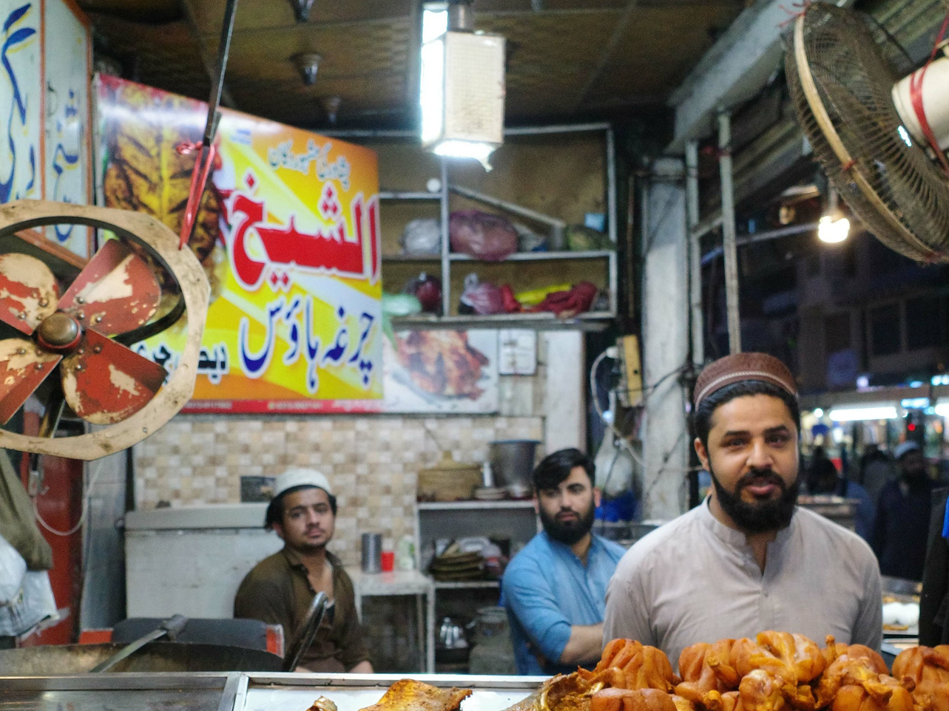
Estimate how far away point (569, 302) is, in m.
5.000
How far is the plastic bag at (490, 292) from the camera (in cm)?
506.0
